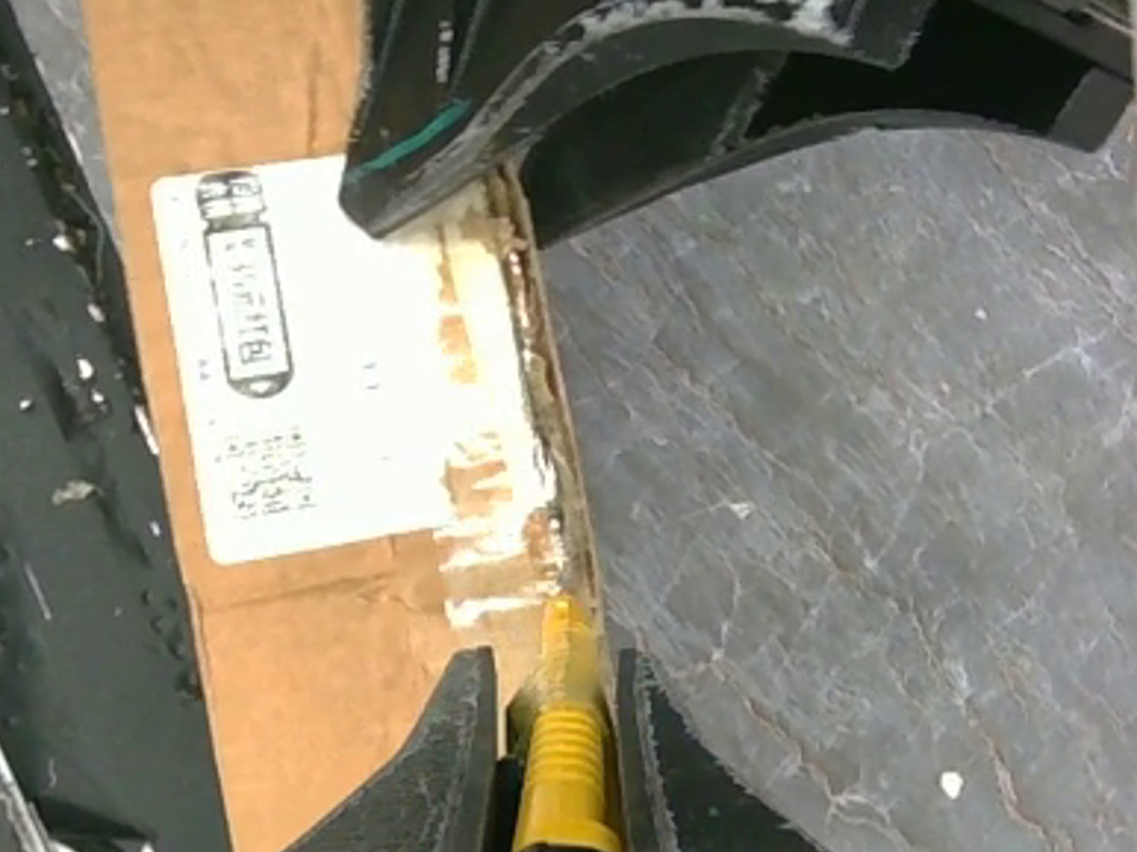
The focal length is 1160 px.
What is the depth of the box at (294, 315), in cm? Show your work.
Physical size ≈ 7.7 cm
Endpoints: (139, 346), (538, 268)
Size in pixels = √((538 − 139)² + (346 − 268)²) = 407 px
Depth = focal length × physical size / size in pixels = 1160 × 7.7 / 407 = 21.9 cm
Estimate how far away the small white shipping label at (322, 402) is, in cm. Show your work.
Physical size ≈ 7.4 cm
Endpoints: (285, 165), (344, 544)
Size in pixels = √((344 − 285)² + (544 − 165)²) = 384 px
Depth = focal length × physical size / size in pixels = 1160 × 7.4 / 384 = 22.4 cm
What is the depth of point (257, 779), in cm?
21.3
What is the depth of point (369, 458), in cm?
21.7
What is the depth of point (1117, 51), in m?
0.160
